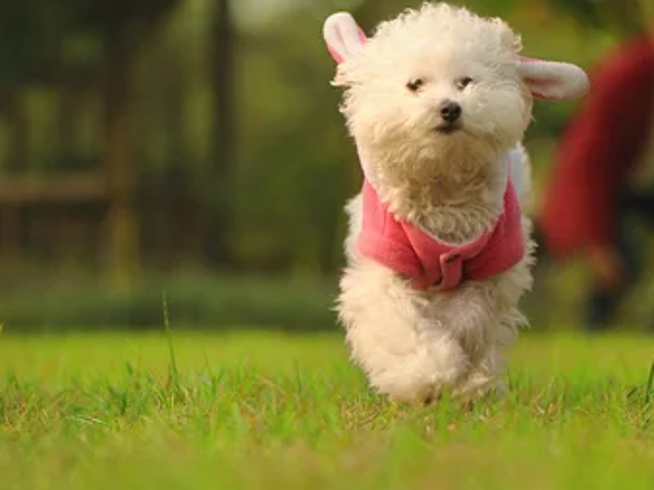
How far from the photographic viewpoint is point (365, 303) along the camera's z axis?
13.2ft

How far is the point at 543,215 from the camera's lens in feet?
28.3

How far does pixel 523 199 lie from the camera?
4604 mm

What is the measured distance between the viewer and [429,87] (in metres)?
3.75

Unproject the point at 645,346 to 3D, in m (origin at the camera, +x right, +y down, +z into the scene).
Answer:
(1.52, 0.48, 6.47)

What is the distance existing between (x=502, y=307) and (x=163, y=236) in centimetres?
1050

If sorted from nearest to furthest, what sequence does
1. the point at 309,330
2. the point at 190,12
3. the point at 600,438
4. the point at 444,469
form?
1. the point at 444,469
2. the point at 600,438
3. the point at 309,330
4. the point at 190,12

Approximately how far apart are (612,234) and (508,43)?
428cm

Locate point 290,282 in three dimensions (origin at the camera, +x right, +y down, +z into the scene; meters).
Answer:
(-0.34, 0.35, 12.84)

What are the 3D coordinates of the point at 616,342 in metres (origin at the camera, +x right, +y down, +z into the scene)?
(1.44, 0.49, 6.79)

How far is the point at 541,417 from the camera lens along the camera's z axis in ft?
11.1

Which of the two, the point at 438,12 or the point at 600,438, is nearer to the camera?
the point at 600,438

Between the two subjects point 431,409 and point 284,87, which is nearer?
point 431,409

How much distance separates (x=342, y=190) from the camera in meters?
14.5

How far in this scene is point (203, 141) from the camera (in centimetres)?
2102

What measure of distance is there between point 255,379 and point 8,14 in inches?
299

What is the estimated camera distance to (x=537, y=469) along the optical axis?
2359 mm

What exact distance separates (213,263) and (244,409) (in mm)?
11320

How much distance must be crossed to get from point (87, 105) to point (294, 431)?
15.2 metres

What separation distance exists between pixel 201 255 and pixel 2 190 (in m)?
2.34

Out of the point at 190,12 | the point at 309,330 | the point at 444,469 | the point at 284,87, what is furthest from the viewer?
the point at 284,87

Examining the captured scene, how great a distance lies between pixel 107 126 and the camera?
1282 centimetres

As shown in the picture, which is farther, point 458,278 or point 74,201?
point 74,201
